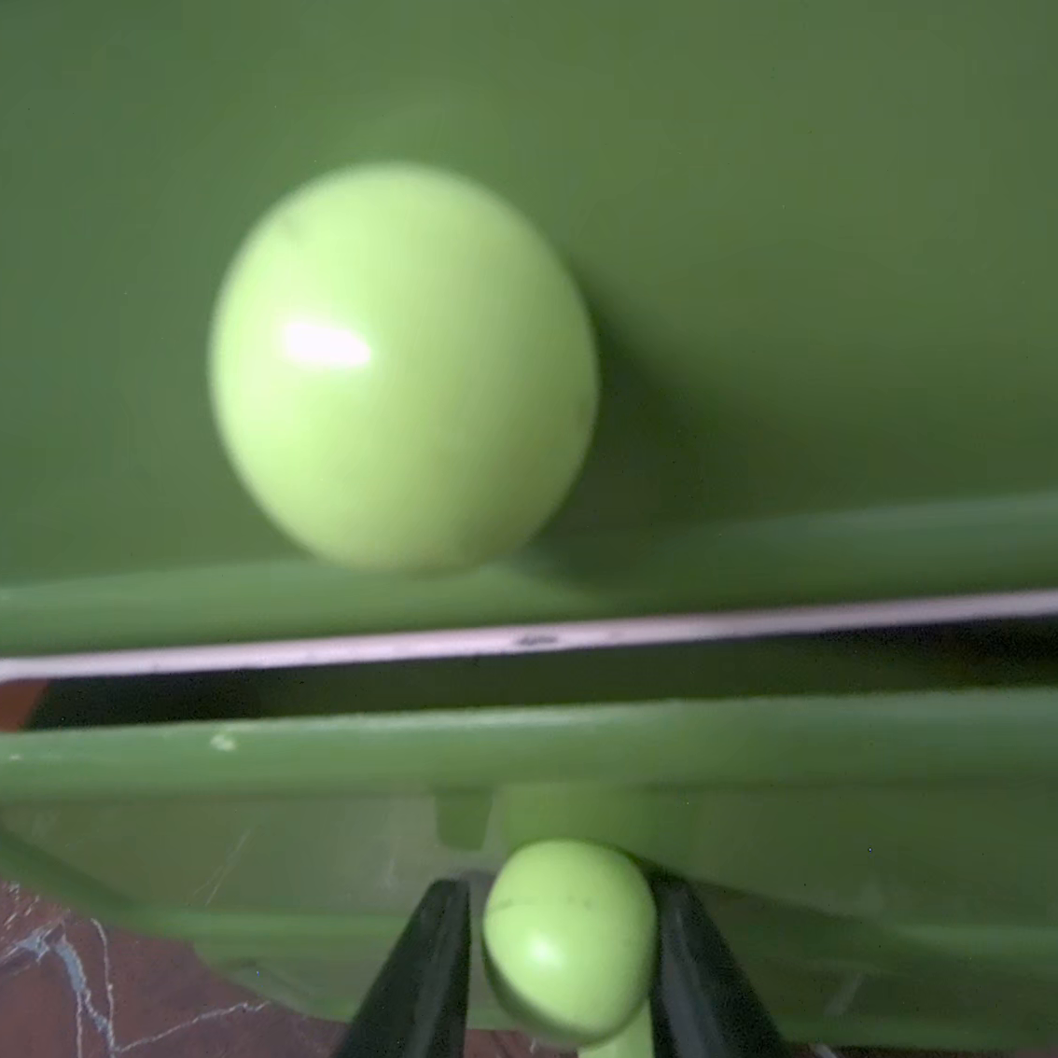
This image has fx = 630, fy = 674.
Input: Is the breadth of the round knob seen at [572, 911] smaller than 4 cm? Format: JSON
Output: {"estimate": true}
